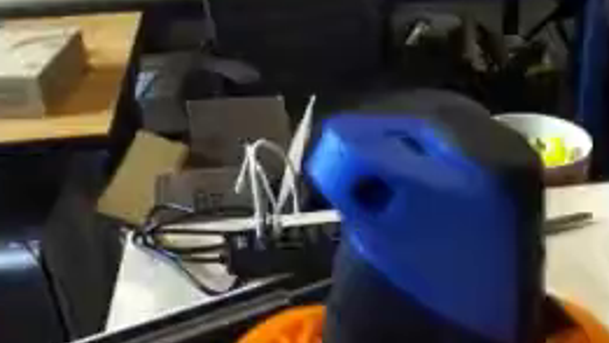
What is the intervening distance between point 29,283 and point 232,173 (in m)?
0.480

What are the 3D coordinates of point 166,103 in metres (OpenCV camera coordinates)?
(-0.266, -0.131, 1.763)

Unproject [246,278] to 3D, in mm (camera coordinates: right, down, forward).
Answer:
(-54, 103, 825)

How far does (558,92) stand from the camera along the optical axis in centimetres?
238.5

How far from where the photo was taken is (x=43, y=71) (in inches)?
55.42

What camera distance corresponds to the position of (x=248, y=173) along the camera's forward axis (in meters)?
0.970

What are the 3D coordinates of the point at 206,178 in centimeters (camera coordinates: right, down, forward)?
(-11.1, 1.0, 102.1)

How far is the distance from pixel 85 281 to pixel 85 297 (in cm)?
2.7

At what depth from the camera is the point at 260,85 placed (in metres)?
1.825

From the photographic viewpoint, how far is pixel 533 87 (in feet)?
7.448

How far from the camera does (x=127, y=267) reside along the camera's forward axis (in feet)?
2.878

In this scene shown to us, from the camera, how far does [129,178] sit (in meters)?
1.187

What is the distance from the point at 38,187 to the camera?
139.2 cm

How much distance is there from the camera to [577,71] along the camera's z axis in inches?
85.41
